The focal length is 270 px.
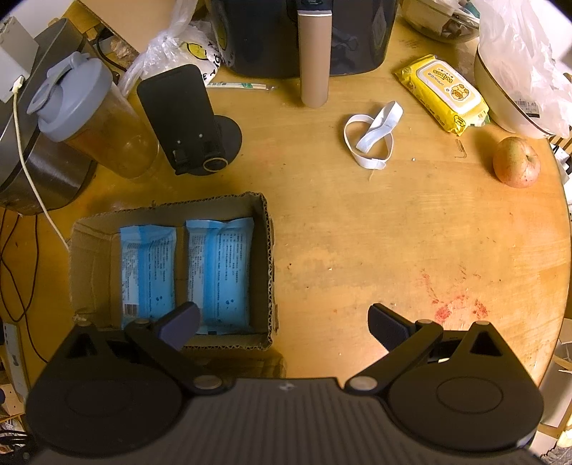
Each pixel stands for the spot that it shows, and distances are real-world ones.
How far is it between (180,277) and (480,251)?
0.376 metres

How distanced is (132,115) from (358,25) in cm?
28.1

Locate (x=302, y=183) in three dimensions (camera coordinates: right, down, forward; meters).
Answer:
(0.022, -0.068, 0.304)

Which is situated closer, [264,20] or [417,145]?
[264,20]

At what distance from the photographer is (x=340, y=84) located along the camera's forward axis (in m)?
0.328

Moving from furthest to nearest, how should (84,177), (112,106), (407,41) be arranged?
(407,41)
(84,177)
(112,106)

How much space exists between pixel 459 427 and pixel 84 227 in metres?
0.350

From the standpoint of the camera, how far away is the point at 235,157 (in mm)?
314

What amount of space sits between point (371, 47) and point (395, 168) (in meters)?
0.172

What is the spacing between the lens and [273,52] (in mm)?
276

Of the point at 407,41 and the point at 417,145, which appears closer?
the point at 417,145

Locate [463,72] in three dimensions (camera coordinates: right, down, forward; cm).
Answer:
(32.8, -31.0, 33.0)

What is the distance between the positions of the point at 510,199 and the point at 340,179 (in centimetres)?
27.2

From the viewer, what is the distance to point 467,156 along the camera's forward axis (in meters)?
0.300

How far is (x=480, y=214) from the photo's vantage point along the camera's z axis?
28.6 centimetres

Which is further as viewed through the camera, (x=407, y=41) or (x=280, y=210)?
(x=407, y=41)

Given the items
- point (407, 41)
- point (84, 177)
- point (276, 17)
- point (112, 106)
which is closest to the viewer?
point (112, 106)

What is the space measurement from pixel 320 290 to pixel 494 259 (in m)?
0.244

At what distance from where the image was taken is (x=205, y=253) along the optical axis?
26.5 cm

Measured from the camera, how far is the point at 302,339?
10.80 inches

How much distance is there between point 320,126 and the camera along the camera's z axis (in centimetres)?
31.6

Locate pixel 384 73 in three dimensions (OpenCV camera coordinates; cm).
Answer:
(15.4, -25.9, 33.0)

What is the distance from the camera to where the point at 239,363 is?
0.269 meters
